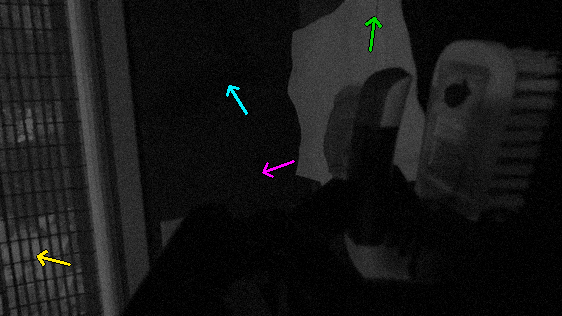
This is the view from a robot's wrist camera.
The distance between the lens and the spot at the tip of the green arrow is 313 mm.
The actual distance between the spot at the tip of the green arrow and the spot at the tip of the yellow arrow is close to 945 mm.
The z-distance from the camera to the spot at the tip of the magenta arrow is 1061 mm.
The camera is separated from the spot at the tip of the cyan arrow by 999 mm.
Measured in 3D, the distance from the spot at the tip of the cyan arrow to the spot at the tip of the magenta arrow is 242 mm.
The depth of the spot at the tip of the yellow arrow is 929 mm.
